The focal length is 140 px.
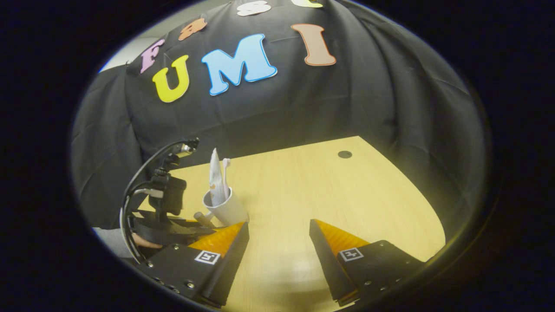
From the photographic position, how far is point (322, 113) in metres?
0.644

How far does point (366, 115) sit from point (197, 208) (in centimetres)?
92.5

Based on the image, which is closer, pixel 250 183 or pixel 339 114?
pixel 250 183

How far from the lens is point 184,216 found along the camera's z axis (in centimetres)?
38.1

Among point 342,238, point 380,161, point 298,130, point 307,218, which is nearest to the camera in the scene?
point 342,238

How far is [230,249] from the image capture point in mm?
85

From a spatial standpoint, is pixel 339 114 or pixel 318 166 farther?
pixel 339 114

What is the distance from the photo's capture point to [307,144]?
0.685 meters

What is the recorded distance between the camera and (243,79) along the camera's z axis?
0.570m

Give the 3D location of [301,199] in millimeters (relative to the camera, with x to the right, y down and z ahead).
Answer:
(68, 128, 381)

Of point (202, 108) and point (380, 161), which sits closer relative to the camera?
point (380, 161)

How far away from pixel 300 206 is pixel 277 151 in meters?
0.387

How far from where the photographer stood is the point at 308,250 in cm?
23.4

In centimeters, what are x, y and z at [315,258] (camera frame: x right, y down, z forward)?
(7.7, 23.2, 21.1)

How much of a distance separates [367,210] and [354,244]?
0.269 m

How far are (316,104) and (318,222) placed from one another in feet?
2.100

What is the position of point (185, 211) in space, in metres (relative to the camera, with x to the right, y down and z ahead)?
(-0.350, 0.222, 0.406)

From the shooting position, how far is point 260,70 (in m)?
0.541

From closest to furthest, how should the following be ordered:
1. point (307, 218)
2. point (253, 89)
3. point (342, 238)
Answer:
1. point (342, 238)
2. point (307, 218)
3. point (253, 89)

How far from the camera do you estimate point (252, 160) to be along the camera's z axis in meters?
0.657

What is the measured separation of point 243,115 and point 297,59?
0.431 m

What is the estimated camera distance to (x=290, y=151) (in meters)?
0.662

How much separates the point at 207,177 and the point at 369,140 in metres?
0.907
